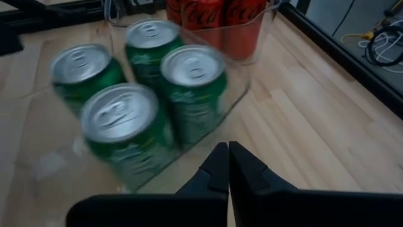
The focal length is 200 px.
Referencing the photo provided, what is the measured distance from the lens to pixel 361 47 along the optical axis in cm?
185.4

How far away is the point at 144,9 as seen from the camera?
0.482 m

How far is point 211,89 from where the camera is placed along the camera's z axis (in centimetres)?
17.4

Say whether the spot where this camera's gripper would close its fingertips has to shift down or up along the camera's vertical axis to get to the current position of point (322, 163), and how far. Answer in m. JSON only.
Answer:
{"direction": "down", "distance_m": 0.044}

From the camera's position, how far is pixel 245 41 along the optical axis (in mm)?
336

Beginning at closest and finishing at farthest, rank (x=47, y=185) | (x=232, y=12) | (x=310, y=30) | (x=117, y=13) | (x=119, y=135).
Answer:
(x=119, y=135)
(x=47, y=185)
(x=232, y=12)
(x=310, y=30)
(x=117, y=13)

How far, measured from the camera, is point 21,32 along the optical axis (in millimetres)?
437

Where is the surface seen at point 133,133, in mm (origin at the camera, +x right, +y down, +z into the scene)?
(-49, 13, 143)

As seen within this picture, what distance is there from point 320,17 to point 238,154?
260.4 centimetres

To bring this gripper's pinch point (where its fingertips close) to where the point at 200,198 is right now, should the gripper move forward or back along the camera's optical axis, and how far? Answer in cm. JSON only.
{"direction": "back", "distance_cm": 7.4}

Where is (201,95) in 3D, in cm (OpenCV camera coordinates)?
(-0.2, -1.6, 17.2)

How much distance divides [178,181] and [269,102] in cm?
17.9

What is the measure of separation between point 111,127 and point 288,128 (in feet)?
0.773

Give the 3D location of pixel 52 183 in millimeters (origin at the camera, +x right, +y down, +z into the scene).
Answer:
(-183, 83, 245)

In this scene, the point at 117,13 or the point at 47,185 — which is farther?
the point at 117,13

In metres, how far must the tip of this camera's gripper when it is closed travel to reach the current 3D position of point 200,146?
0.167

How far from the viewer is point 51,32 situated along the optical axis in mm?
442

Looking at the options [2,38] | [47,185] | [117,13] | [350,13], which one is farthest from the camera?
[350,13]

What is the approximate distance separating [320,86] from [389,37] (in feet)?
7.037

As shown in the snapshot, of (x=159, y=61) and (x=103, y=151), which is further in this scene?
(x=159, y=61)

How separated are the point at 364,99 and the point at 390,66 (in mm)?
1876

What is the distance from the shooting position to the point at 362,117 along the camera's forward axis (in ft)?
0.988

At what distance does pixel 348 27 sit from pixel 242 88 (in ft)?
7.831

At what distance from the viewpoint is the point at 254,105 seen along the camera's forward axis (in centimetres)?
31.6

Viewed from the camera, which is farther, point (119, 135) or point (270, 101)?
point (270, 101)

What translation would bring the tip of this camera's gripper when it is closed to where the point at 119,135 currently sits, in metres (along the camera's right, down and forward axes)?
(-0.069, -0.004, 0.033)

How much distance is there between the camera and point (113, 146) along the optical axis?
0.469 ft
